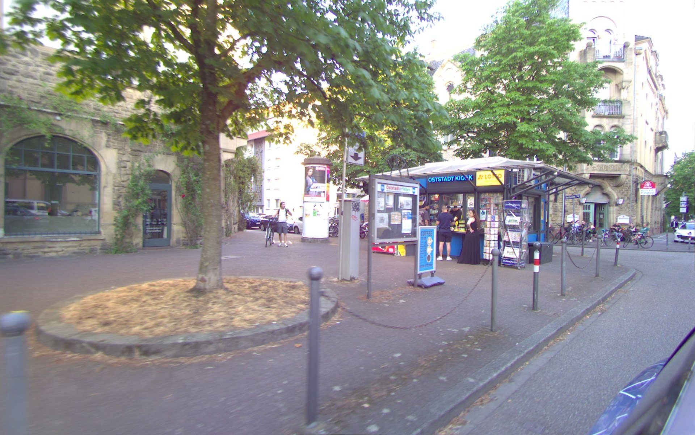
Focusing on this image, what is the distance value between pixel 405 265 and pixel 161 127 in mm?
6539

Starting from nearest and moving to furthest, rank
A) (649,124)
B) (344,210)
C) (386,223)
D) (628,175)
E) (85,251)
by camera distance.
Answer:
1. (386,223)
2. (344,210)
3. (85,251)
4. (628,175)
5. (649,124)

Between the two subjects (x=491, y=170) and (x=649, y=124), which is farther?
(x=649, y=124)

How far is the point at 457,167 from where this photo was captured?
1025cm

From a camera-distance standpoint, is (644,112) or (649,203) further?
(649,203)

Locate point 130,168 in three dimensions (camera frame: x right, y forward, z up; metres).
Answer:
(-6.95, 11.76, 1.41)

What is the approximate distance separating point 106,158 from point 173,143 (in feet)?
20.9

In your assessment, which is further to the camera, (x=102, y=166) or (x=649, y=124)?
(x=649, y=124)

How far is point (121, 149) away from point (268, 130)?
6469 millimetres

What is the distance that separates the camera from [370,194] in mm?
6107

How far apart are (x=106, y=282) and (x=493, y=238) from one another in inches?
369

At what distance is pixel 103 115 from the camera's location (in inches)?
440

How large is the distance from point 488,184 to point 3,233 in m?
13.5

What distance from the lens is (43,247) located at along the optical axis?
10262 mm

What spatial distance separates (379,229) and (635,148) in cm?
2735

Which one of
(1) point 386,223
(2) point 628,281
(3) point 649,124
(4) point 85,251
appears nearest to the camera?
(1) point 386,223

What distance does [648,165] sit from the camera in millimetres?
26984

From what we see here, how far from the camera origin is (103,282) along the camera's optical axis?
22.8ft

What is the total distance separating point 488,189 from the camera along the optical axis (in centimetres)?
1077

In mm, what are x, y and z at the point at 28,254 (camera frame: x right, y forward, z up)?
(-8767, 10005, -1099)

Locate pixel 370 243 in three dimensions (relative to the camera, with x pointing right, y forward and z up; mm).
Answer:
(470, 6089, -489)

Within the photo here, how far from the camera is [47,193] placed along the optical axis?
14.2 m

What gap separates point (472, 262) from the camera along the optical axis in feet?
33.8
